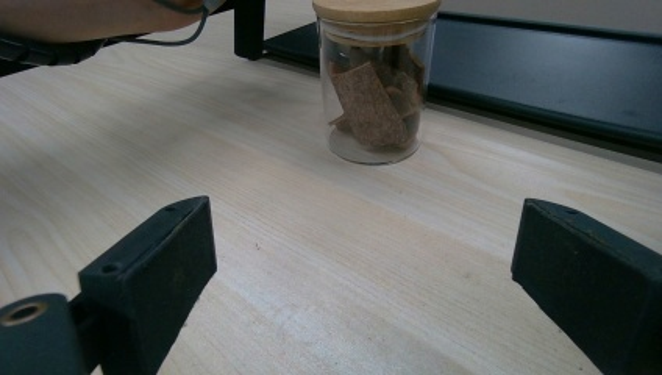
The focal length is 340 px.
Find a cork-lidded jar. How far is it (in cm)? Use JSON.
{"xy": [375, 32], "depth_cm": 16.3}
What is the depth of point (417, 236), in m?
0.165
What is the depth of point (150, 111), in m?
0.286
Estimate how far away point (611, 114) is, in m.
0.222
